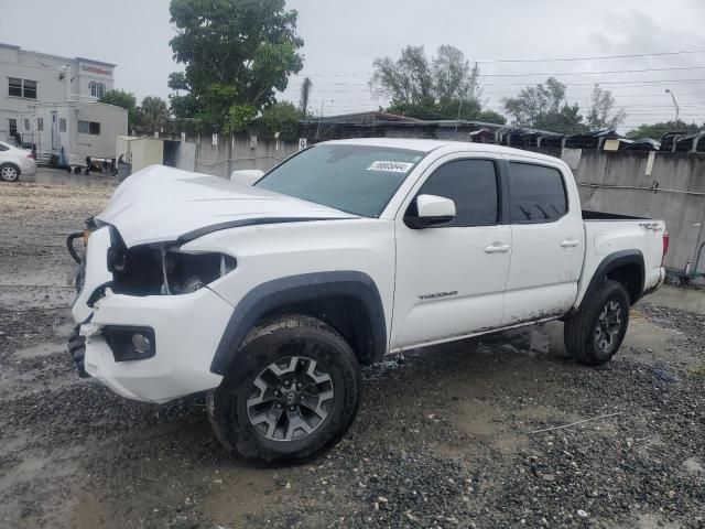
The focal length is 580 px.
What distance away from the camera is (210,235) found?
2.75 meters

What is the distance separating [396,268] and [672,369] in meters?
3.58

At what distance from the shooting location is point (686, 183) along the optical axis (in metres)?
9.77

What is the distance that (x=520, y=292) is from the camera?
14.1 ft

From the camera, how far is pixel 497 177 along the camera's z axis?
425 cm

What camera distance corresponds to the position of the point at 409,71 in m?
53.7

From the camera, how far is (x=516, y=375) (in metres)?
5.00

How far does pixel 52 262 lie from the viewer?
7555 millimetres

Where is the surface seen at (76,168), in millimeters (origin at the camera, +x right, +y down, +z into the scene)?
(-12993, -4538, 27266)

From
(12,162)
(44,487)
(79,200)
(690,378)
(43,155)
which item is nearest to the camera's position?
(44,487)

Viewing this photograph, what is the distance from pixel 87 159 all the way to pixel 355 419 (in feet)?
89.7

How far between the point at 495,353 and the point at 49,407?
3.79 m

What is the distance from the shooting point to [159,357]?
267 centimetres

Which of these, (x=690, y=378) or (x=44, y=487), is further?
(x=690, y=378)

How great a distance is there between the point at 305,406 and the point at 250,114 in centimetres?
2430

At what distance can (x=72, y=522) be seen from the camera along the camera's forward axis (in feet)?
8.71

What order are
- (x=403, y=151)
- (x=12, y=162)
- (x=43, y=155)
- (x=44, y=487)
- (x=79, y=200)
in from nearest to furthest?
(x=44, y=487), (x=403, y=151), (x=79, y=200), (x=12, y=162), (x=43, y=155)

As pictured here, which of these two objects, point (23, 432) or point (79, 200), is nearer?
point (23, 432)

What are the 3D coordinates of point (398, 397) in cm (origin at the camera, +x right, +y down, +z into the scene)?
(34, 98, 429)

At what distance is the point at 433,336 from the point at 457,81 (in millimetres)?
50598

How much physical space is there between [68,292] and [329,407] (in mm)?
4309

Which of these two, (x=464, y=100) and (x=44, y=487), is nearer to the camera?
(x=44, y=487)

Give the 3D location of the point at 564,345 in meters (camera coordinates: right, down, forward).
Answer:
(2.04, 0.78, 5.57)
